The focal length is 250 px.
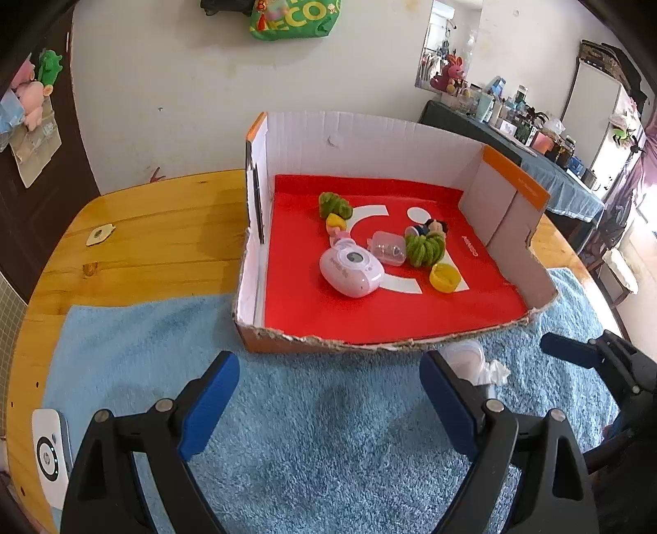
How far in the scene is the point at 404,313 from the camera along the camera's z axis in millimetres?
196

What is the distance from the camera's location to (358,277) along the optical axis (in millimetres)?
188

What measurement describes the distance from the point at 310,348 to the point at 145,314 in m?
0.15

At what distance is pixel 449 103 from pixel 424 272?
122.6 cm

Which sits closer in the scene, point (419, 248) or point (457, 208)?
point (419, 248)

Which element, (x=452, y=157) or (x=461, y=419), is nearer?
(x=461, y=419)

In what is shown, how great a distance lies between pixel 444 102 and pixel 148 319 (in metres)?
1.42

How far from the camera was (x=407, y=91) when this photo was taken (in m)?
0.93

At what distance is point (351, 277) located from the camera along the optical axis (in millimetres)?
188

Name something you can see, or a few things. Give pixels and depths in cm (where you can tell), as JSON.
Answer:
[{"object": "clear small case", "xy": [387, 247]}, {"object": "cardboard box", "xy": [513, 279], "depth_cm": 22.9}, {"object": "small sticker", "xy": [99, 234]}, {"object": "yellow cap", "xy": [444, 277], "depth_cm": 21.9}, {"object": "cluttered sideboard", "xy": [534, 140]}, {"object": "blue towel", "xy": [308, 431], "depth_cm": 14.1}]

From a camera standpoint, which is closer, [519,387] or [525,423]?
[525,423]

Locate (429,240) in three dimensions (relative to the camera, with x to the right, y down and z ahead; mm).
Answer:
(95, -42, 224)

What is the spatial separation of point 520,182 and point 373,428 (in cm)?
28.0

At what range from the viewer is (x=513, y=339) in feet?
0.63

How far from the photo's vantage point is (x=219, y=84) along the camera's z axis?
0.76 meters

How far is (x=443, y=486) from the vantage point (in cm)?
11.7

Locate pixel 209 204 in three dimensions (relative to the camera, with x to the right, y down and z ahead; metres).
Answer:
(-0.153, -0.103, 0.284)

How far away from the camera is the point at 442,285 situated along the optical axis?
21.3cm
